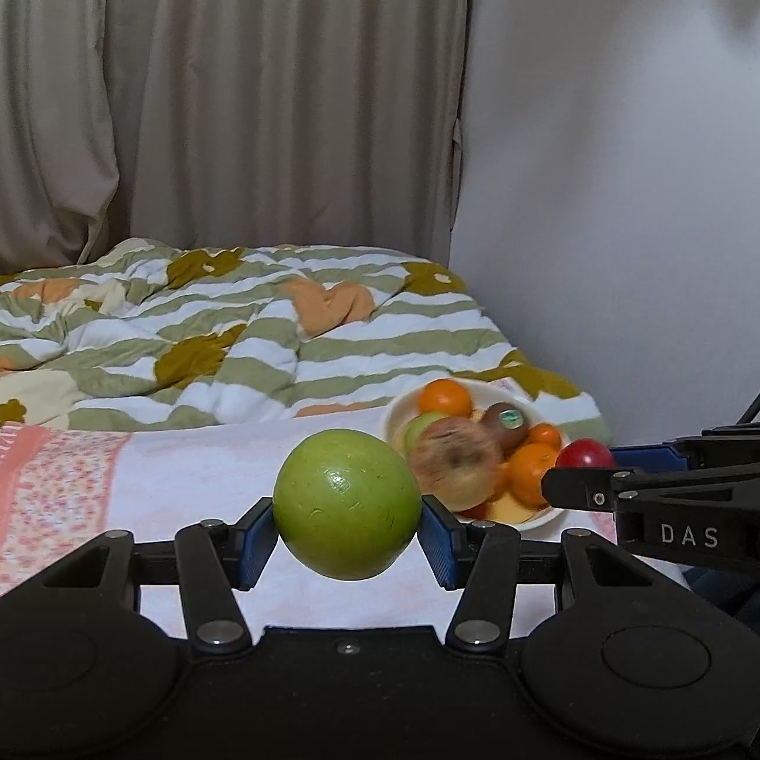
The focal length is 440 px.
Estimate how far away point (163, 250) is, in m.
1.18
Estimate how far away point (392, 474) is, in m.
0.13
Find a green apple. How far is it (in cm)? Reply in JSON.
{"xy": [347, 497], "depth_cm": 12.5}
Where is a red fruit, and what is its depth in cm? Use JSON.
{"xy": [584, 452], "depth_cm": 18.0}
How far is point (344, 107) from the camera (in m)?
1.15
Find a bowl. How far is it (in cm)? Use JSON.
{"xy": [402, 410], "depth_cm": 44.4}
